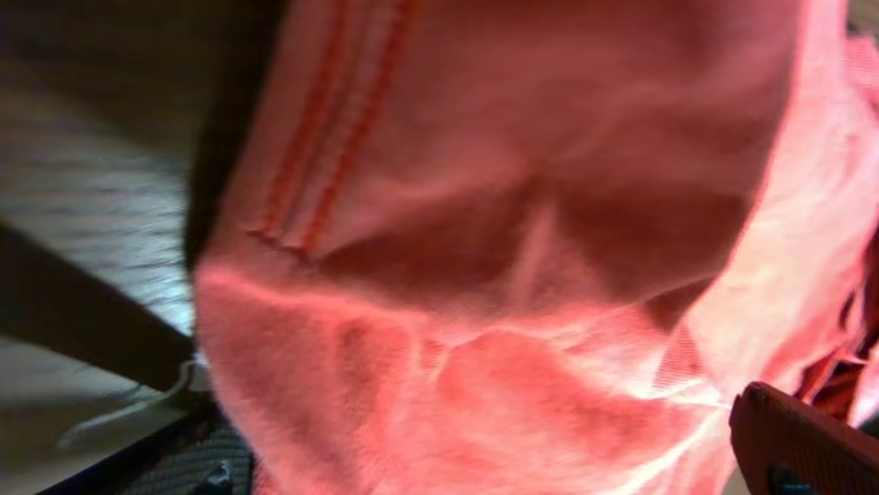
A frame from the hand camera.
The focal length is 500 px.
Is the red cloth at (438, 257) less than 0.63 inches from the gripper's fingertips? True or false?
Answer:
false
